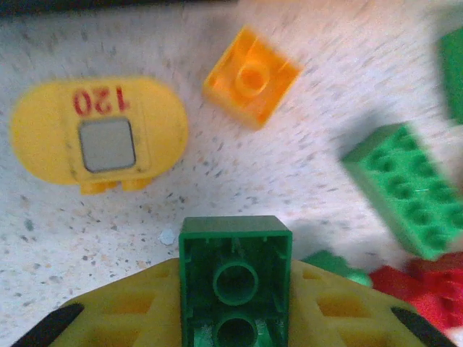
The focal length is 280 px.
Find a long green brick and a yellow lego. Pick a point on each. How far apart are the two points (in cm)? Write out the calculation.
Long green brick: pixel (409, 188), depth ≈ 13.4 cm
Yellow lego: pixel (251, 76), depth ≈ 12.1 cm
Offset in the image plane ≈ 9.1 cm
Depth offset = 13.4 - 12.1 = 1.3 cm
Distance = sqrt(offset in the image plane^2 + depth offset^2) = sqrt(9.1^2 + 1.3^2) = 9.2 cm
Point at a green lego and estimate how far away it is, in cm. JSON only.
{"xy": [235, 278], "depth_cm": 9.0}
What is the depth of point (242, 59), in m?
0.120
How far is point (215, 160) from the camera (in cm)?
14.1
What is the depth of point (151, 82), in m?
0.104
